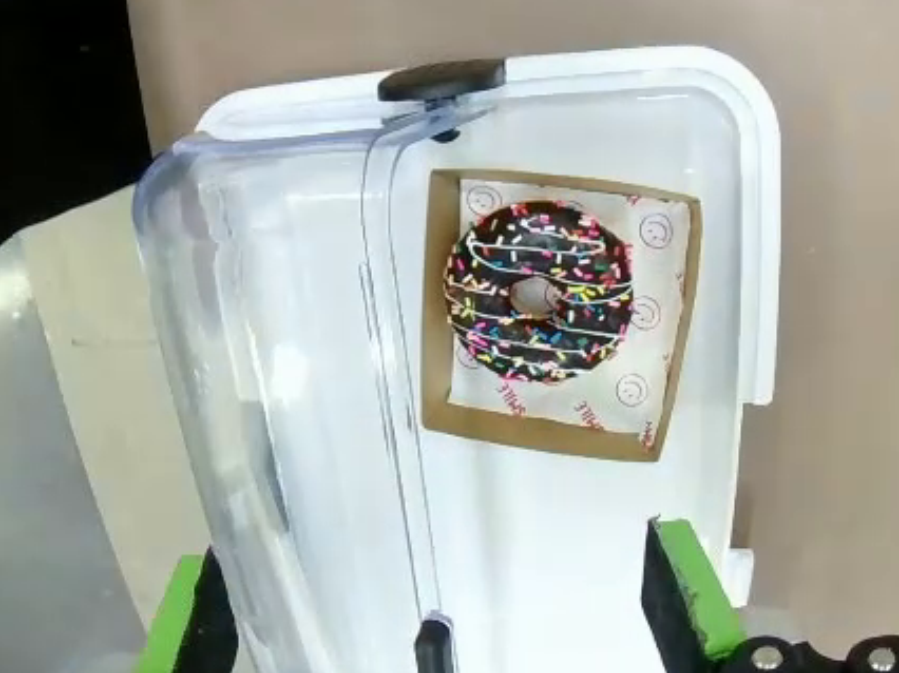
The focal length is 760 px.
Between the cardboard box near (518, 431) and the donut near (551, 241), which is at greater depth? The cardboard box.
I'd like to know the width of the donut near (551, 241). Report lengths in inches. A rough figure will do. 4 in.
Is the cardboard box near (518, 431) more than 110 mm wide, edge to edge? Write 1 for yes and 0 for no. 1
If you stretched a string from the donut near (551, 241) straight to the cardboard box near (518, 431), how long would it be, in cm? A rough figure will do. 11 cm.
